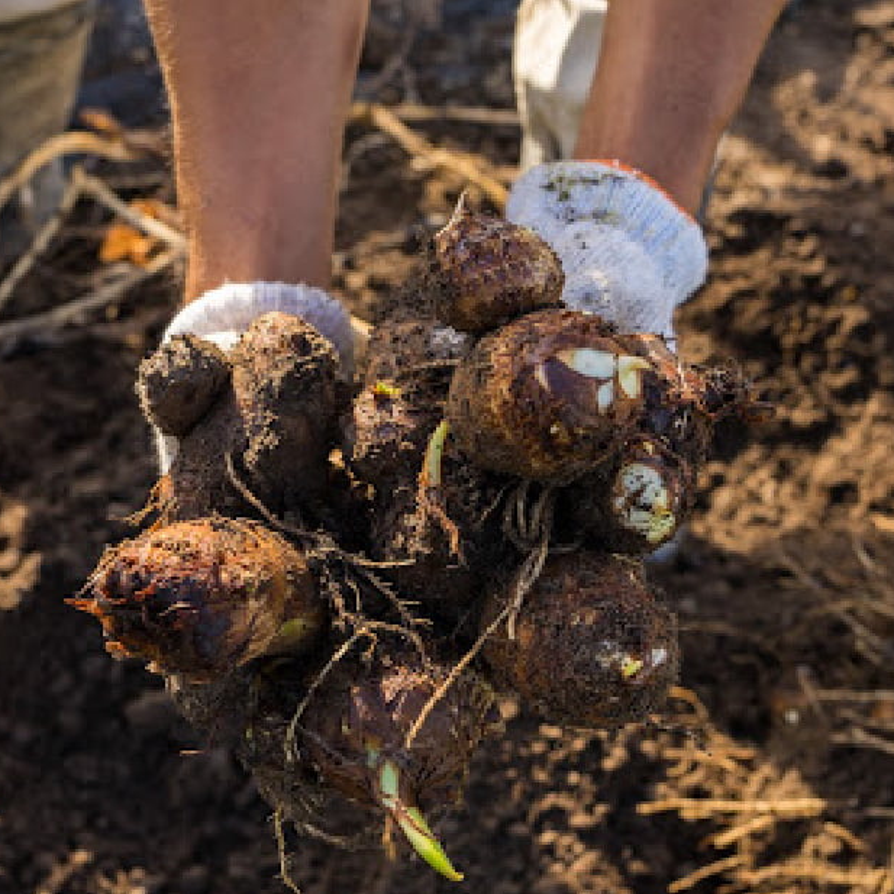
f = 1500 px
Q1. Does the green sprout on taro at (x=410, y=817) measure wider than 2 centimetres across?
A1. no

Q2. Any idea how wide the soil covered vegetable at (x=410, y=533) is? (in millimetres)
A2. It's about 210 millimetres across.

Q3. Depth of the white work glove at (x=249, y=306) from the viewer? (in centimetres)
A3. The white work glove at (x=249, y=306) sits about 61.9 centimetres away.

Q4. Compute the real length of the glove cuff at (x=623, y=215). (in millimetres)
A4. My estimate is 88 millimetres.

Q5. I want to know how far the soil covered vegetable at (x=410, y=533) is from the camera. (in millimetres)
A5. Somewhere near 531 millimetres.

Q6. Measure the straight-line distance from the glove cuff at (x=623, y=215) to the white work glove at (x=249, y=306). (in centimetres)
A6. Estimated: 16.1 centimetres.

